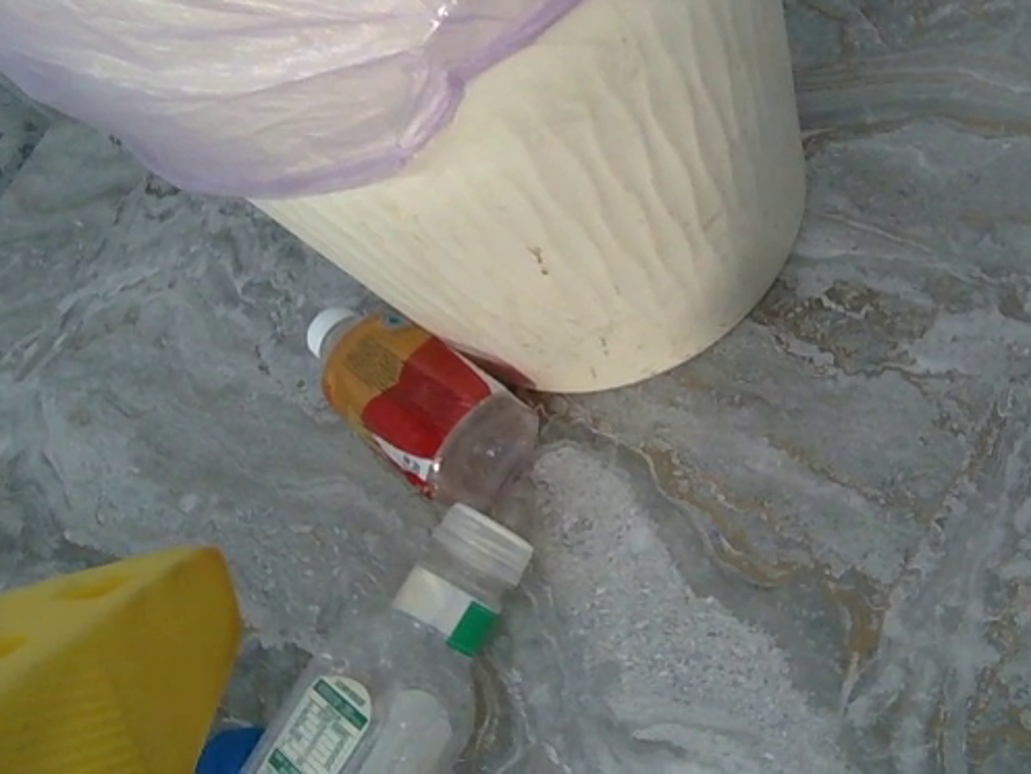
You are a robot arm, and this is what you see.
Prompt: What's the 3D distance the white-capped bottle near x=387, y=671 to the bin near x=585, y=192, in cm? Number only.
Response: 19.1

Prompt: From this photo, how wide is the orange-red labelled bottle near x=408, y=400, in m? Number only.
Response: 0.055

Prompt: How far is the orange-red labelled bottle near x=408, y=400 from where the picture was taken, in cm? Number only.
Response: 35.3

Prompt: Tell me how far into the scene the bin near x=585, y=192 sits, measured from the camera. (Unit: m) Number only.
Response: 0.265

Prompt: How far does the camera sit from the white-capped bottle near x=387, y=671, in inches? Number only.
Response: 11.7

